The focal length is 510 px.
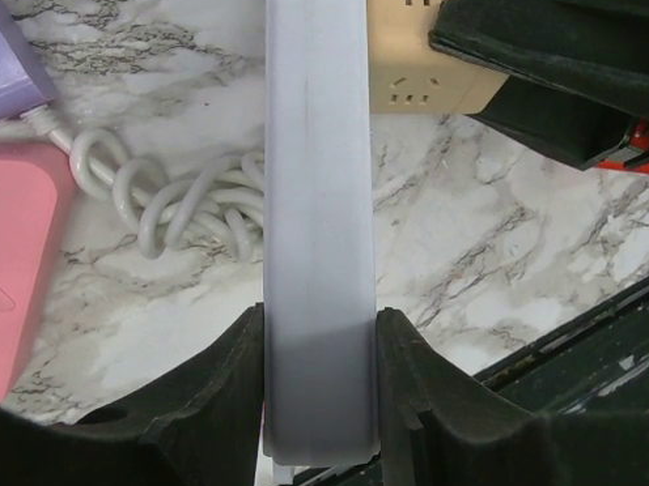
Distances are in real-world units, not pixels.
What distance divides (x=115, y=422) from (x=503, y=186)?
1.093 feet

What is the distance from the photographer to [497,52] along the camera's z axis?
17.3 centimetres

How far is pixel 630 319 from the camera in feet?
1.46

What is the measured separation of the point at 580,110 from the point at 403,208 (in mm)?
139

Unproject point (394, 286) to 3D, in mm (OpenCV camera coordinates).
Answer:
(49, 30, 353)

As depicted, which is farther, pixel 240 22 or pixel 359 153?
pixel 240 22

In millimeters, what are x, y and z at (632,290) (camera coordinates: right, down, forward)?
(271, 42, 433)

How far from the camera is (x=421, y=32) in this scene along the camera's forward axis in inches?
7.13

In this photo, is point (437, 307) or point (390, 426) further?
point (437, 307)

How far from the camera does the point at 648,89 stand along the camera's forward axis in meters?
0.16

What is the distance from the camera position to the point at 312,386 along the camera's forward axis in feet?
0.44

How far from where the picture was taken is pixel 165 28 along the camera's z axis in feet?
0.88

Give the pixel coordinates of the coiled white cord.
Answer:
(191, 207)

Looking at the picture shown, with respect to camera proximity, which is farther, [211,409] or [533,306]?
[533,306]

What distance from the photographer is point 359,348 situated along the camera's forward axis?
0.442 feet

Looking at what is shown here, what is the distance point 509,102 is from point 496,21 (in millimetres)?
56

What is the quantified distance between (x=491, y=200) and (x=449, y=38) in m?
0.20

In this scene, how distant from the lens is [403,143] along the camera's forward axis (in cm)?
32.6
